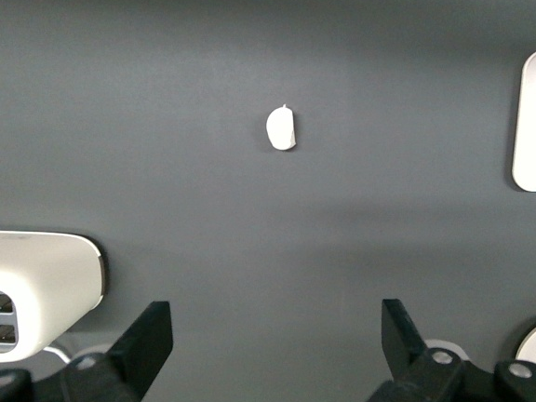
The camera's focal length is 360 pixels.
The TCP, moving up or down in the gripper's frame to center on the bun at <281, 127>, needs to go 11.8 cm up.
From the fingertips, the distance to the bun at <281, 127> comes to 41.1 cm.
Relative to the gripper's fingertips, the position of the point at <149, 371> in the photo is lower.
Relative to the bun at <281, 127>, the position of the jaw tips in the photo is lower.
